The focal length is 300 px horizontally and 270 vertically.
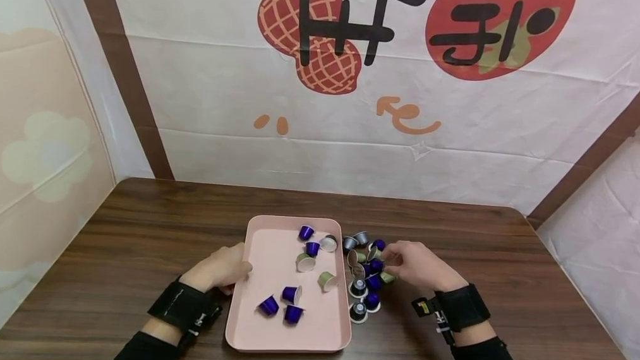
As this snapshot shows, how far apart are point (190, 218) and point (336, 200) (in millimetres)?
340

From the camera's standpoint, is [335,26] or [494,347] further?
[335,26]

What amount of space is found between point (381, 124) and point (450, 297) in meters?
0.377

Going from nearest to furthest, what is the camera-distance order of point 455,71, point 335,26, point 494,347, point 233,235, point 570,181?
point 494,347 < point 335,26 < point 455,71 < point 233,235 < point 570,181

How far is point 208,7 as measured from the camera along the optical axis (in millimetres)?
446

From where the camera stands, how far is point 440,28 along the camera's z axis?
49.4 centimetres

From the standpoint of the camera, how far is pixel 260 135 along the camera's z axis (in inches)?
24.76

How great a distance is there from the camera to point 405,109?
604mm

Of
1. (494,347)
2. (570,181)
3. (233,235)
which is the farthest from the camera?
(570,181)

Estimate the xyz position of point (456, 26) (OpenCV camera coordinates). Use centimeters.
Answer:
(22.6, -28.2, 49.6)

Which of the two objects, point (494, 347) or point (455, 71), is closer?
point (494, 347)

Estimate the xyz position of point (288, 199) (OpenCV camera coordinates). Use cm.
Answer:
(-7.7, 5.2, 74.9)

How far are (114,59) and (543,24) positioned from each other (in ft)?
2.368

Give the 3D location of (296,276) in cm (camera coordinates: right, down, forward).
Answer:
(-4.4, 19.8, 56.7)

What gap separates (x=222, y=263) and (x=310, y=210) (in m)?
0.265

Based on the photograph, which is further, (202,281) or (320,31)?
(320,31)

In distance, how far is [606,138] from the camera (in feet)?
2.079

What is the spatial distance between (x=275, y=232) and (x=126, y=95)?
15.78 inches

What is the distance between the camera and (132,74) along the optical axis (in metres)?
0.526

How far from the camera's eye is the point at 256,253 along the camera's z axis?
1.969 feet

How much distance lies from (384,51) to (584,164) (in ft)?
1.823

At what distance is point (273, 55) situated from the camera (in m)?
0.503

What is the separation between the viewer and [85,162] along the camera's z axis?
55.3cm
